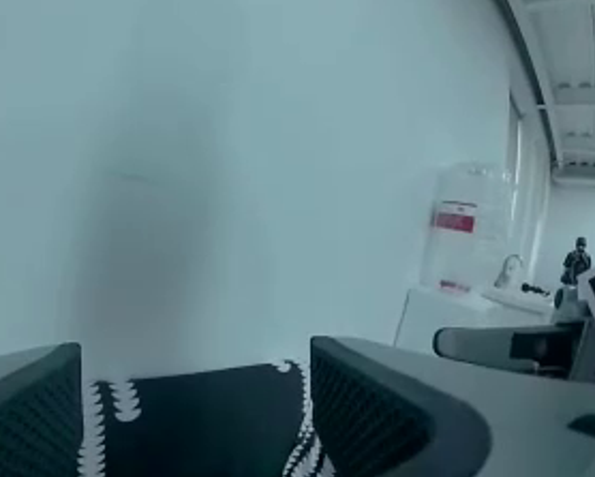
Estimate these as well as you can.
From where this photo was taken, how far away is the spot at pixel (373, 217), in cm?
94.7 cm.
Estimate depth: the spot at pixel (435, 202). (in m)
1.211 m.
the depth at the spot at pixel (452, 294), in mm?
1117 mm.
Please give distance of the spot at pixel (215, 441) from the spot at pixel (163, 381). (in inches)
6.4 in.
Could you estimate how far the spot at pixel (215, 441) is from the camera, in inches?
22.3 in.
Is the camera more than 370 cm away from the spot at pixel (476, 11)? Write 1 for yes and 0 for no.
0
